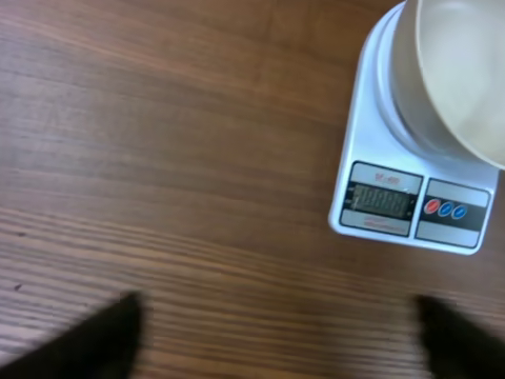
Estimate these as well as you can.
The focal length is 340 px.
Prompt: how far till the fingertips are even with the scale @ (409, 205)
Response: Approx. 189 mm

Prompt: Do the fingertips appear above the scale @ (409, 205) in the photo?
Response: No

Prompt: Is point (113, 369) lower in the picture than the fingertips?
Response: Yes

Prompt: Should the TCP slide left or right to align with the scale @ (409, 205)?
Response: Right

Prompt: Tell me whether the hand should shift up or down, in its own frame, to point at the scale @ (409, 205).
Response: Down

